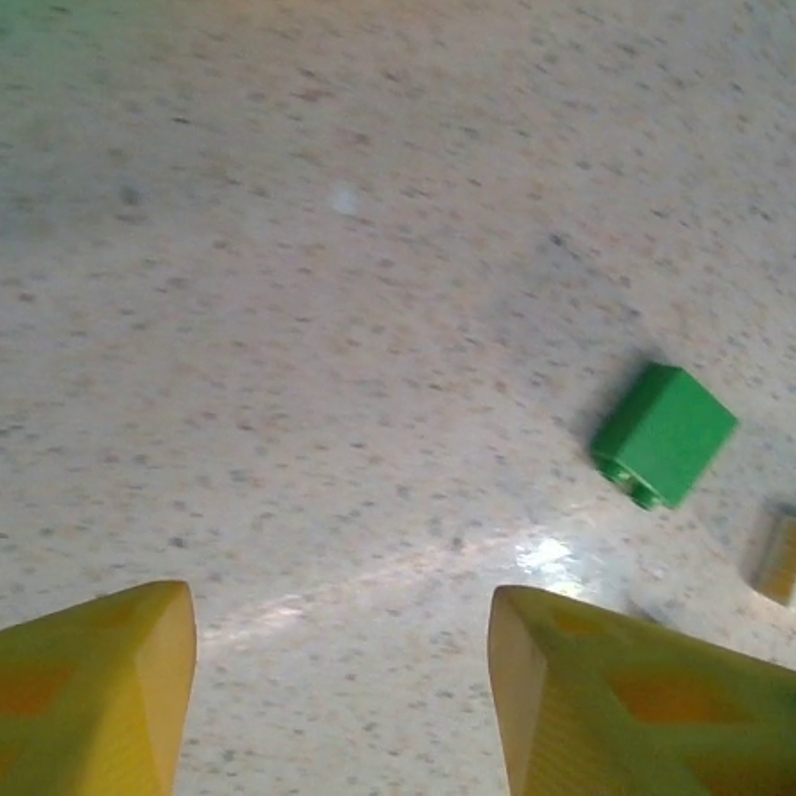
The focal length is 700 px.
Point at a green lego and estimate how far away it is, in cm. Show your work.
Pixel: (666, 430)
Endpoints: (624, 487), (700, 385)
Size in the image = sqrt((700 - 624)^2 + (487 - 385)^2) = 127 px
Physical size: about 4.2 cm
Distance from the camera = focal length * physical size / size in the image = 700 * 4.2 / 127 = 23.1 cm
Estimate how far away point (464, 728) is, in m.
0.242
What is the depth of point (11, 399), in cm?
20.1
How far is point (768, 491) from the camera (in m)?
0.258
